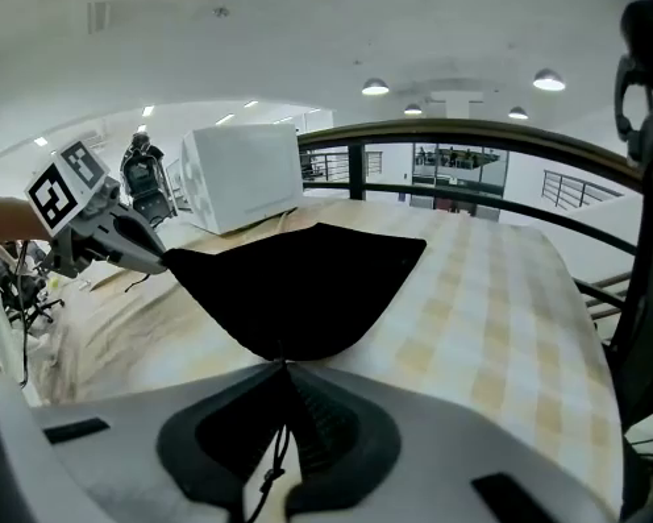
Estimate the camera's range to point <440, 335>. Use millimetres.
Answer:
Approximately 180 millimetres.
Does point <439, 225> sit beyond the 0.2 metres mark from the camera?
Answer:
Yep
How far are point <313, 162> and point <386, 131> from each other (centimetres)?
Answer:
Looks like 472.2 centimetres.
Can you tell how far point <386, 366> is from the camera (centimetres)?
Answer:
The depth is 15.5 centimetres.
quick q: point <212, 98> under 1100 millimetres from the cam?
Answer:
Nope
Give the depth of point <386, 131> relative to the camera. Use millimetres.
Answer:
Maybe 616 millimetres.
